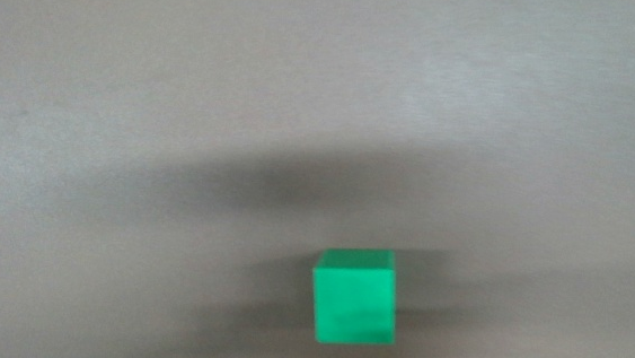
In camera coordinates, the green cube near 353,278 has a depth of 194 mm.
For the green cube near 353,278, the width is 35 mm.
